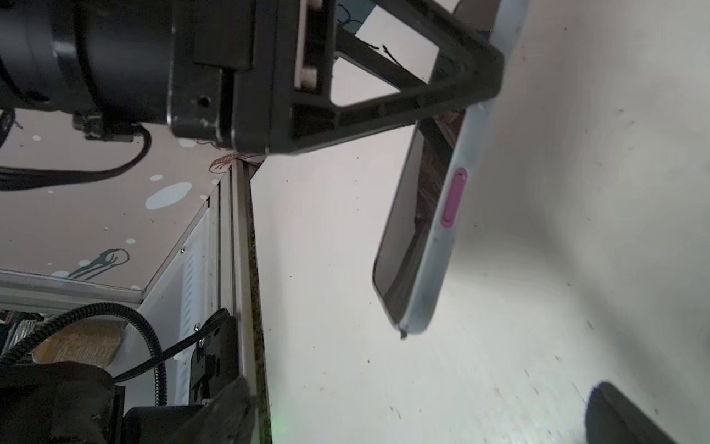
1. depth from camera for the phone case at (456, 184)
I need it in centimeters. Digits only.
12.9
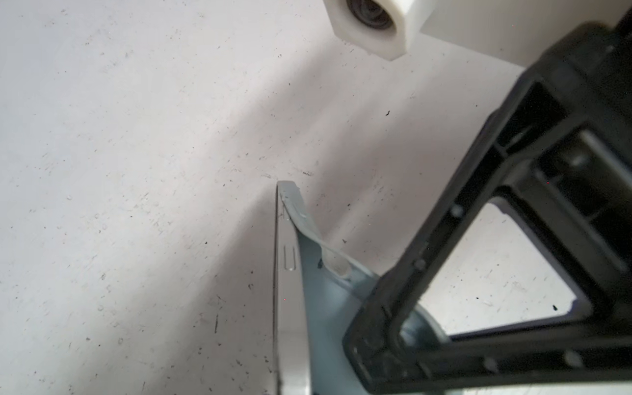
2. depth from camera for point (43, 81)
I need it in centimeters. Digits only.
32.4
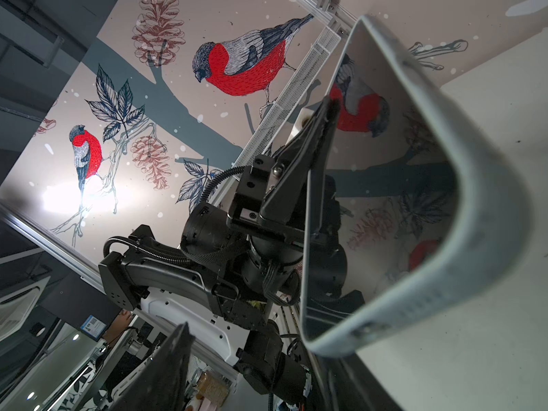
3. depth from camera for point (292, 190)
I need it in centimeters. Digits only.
16.0
